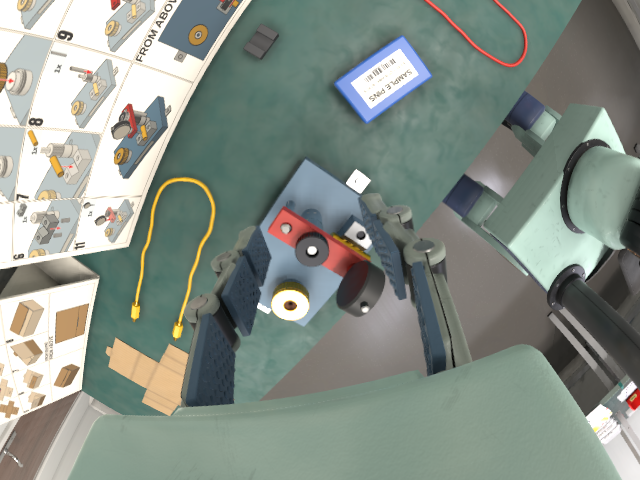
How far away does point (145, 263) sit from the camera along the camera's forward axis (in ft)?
1.343

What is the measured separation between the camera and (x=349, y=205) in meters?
0.361

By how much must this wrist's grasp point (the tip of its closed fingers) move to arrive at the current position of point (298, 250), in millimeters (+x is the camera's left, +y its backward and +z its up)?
(16, -113, -8)

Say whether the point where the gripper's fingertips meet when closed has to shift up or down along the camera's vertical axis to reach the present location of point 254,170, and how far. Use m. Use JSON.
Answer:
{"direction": "up", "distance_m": 0.086}

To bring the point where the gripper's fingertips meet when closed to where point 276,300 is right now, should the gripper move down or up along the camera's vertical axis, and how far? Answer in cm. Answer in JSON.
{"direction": "down", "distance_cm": 7.3}

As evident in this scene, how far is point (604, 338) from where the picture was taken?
0.924 feet

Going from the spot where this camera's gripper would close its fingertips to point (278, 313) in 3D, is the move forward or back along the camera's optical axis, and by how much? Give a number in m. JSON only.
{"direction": "forward", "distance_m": 0.210}

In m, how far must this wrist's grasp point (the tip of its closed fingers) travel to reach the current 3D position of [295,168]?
0.213

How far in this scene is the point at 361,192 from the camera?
0.373 m

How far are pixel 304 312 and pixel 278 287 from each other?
0.150 ft

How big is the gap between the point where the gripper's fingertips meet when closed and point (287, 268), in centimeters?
22.9

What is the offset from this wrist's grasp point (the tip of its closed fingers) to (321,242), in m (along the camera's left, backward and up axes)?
(-0.005, -0.110, -0.001)

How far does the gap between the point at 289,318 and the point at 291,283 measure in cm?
4.7

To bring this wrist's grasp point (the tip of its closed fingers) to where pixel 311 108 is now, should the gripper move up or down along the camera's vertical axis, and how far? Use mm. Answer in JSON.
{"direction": "up", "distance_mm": 154}

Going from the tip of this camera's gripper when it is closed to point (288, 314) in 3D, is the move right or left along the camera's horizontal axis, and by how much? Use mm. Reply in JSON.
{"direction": "left", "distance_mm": 36}

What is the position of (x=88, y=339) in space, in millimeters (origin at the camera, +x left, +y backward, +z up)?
(471, -478, -203)

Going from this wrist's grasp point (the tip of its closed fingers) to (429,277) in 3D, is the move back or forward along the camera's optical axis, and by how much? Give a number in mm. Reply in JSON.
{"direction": "back", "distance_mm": 76}

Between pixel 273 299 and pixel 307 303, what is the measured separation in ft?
0.139

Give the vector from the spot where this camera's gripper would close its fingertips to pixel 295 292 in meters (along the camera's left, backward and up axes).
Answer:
(0.026, -0.198, -0.062)

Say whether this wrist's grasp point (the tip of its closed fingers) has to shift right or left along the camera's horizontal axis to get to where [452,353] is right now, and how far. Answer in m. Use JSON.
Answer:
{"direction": "right", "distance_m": 0.037}
